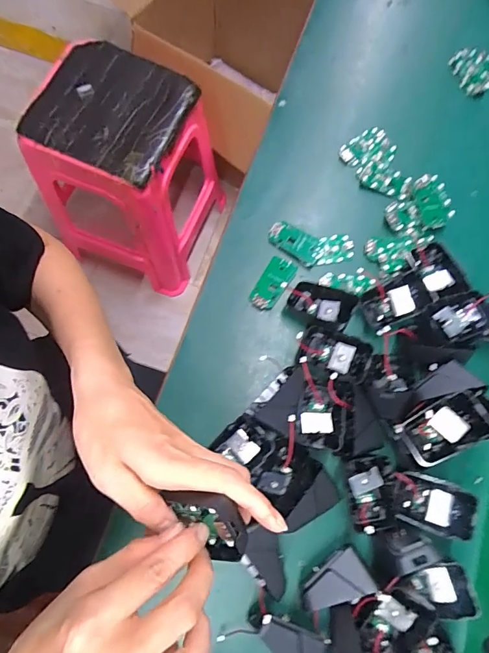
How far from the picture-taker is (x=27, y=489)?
292mm

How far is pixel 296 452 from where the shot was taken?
38.7 centimetres

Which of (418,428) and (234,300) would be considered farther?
(234,300)

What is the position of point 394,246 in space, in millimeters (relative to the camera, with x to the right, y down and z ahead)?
(173, -92, 463)

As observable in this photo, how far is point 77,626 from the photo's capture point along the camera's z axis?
0.188 m

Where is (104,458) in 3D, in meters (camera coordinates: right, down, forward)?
(-0.085, 0.080, 0.244)

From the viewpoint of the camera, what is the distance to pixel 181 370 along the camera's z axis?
0.419 metres

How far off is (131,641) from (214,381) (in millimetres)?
247

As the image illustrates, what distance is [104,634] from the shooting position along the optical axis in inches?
7.40

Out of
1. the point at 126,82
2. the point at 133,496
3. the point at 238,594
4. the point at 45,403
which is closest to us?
the point at 133,496

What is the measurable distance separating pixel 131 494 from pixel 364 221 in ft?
1.271

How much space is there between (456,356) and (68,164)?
76.7 centimetres

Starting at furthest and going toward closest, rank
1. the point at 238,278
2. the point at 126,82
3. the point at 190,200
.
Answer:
the point at 190,200 → the point at 126,82 → the point at 238,278

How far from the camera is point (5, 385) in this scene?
0.892ft

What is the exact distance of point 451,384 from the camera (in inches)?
14.50

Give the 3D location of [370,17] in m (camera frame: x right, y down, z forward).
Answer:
(0.175, -0.429, 0.559)

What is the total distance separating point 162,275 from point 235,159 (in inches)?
14.89

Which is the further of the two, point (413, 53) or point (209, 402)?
point (413, 53)

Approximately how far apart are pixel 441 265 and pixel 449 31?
0.419m

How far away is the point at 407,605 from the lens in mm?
342

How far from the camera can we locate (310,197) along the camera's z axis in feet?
1.567

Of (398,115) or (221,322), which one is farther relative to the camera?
(398,115)

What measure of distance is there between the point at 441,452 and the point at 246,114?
35.40 inches
